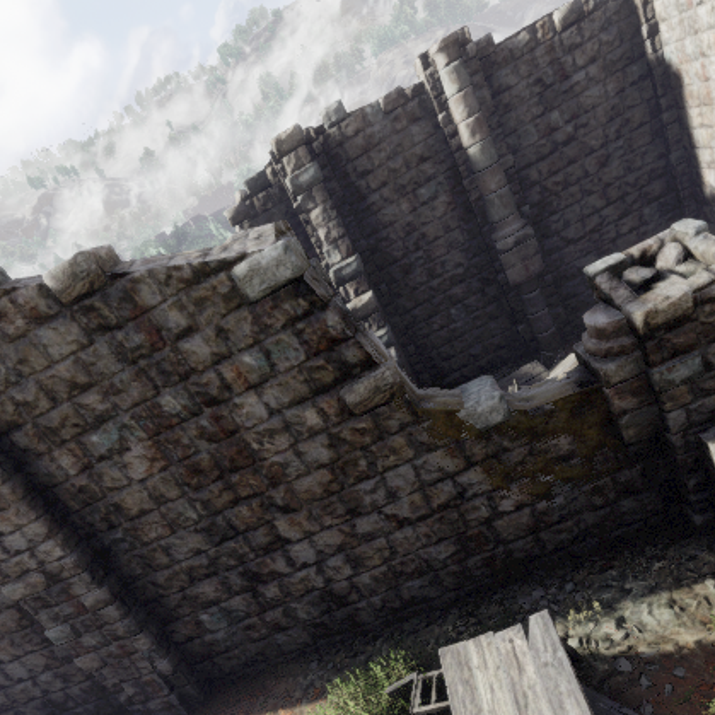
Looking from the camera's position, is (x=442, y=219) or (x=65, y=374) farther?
(x=442, y=219)

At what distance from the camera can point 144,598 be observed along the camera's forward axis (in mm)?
8217

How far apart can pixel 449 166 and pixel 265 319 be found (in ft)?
33.0

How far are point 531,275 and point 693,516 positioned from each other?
8995 millimetres

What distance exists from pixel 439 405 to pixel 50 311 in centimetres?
493

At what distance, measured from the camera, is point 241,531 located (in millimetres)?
7766

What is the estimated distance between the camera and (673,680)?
5.52 metres

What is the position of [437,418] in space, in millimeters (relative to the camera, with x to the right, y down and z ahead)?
(1039, 819, 7007)

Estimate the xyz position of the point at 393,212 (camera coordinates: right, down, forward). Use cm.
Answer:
(98, -386, 1543)

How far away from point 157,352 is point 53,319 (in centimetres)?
128

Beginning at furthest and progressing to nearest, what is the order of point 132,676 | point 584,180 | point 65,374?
1. point 584,180
2. point 132,676
3. point 65,374

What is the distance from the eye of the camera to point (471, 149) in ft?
47.2

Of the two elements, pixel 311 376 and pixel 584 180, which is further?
pixel 584 180

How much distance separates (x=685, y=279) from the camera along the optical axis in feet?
21.6

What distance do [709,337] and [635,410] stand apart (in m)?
1.16

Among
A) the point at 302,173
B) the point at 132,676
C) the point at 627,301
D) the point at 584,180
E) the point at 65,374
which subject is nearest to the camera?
the point at 627,301

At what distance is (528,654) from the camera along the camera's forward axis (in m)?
5.58

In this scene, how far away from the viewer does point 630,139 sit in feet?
48.1

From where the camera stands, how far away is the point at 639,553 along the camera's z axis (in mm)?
7354

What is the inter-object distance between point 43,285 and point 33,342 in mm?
759

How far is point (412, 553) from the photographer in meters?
7.83

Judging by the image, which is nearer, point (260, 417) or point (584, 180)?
point (260, 417)

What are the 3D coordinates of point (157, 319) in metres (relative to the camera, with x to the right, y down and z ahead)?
(-2.44, -0.43, 6.79)
